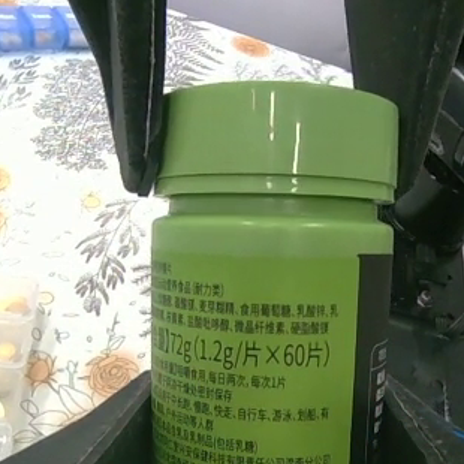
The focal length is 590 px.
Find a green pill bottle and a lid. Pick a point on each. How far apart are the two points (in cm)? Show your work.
Green pill bottle: pixel (273, 244), depth ≈ 9.6 cm
Lid: pixel (243, 127), depth ≈ 9.6 cm
Gap in the image plane ≈ 2.0 cm
Depth gap = 9.6 − 9.6 = 0.0 cm
Straight-line distance = √(gap in the image plane² + depth gap²) = √(2.0² + 0.0²) = 2.0 cm
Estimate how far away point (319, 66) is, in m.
0.609
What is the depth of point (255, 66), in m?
0.572
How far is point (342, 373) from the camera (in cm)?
10.3
